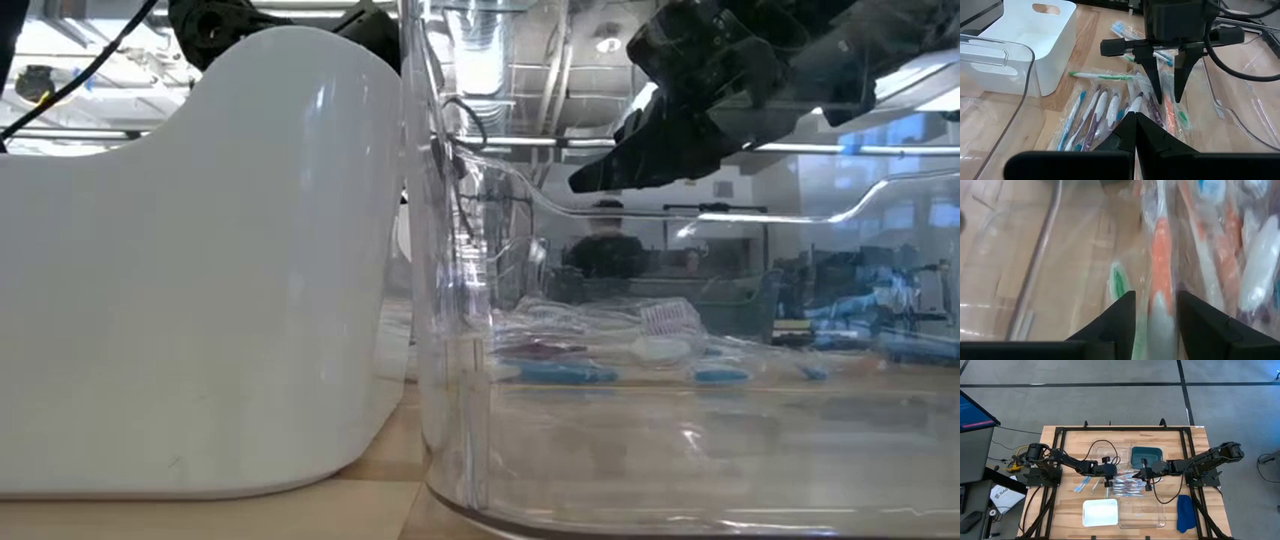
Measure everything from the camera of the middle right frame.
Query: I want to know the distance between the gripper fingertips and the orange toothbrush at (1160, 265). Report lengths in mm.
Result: 18 millimeters
